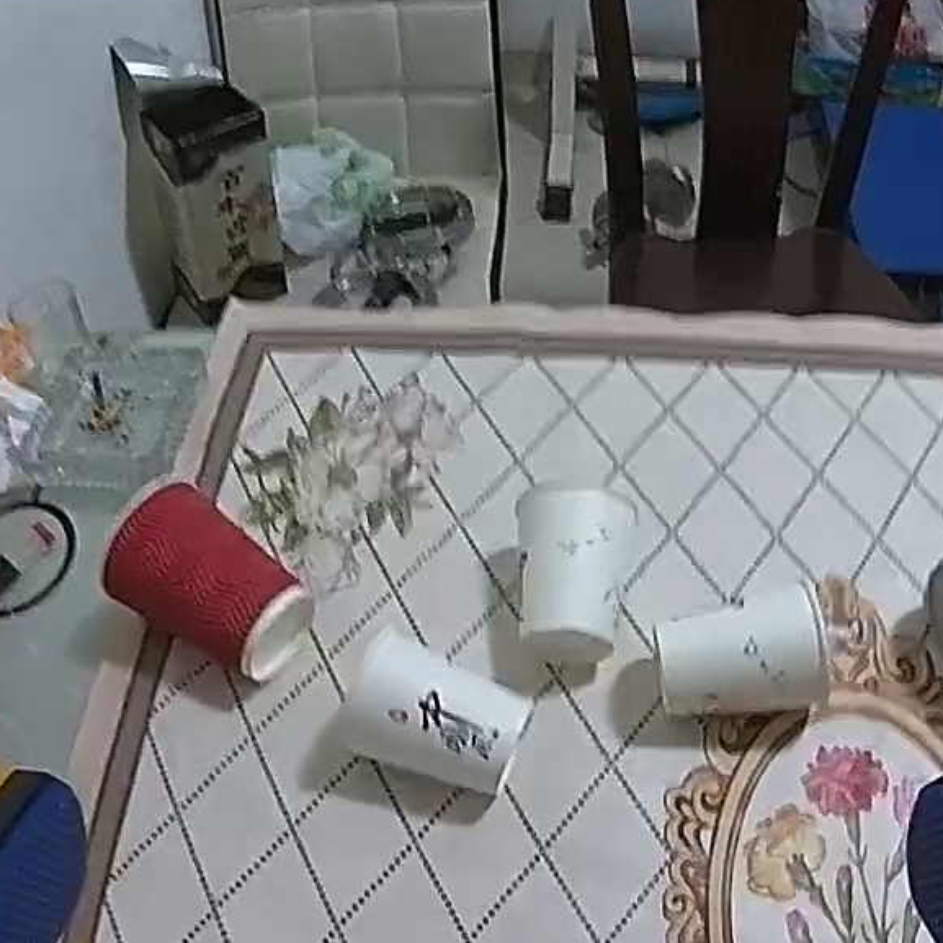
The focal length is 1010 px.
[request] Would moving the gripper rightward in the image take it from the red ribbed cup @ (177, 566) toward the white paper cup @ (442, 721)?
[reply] Yes
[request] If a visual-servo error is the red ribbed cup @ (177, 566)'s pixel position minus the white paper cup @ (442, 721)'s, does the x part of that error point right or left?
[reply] Left
